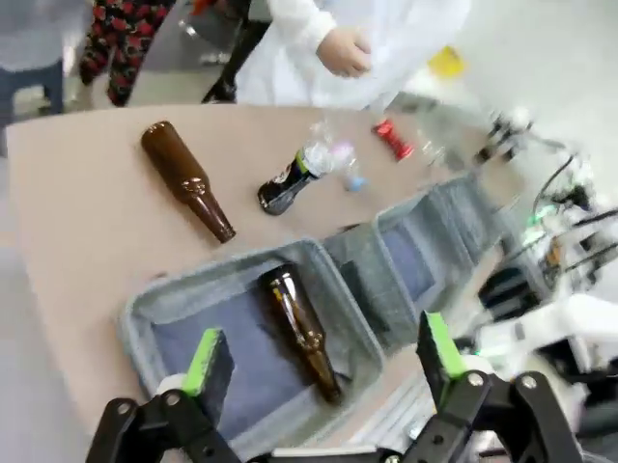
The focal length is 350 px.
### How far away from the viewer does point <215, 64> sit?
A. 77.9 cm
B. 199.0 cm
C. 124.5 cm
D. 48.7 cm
B

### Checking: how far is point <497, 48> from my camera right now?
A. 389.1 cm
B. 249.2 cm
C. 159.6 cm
B

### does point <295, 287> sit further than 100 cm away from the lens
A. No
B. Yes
A

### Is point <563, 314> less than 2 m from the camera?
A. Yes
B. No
A

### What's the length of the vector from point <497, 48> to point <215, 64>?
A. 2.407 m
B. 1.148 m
A

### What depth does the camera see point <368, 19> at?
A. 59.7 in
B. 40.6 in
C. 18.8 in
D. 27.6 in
D

